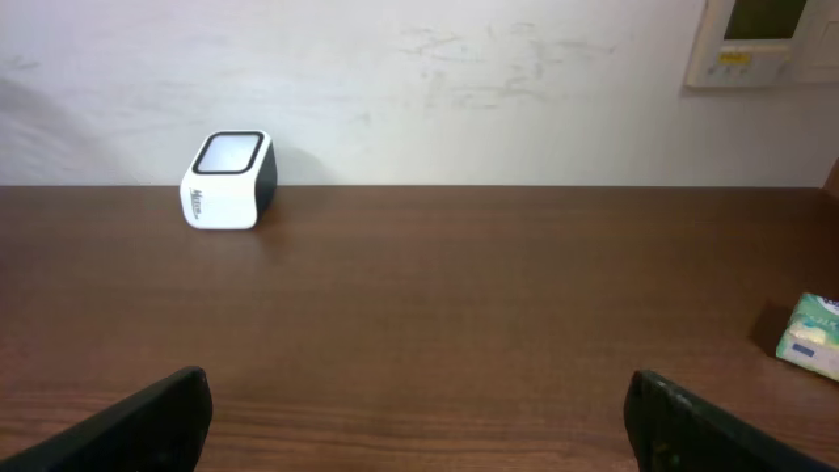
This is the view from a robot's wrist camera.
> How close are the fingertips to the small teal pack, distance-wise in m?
about 0.365 metres
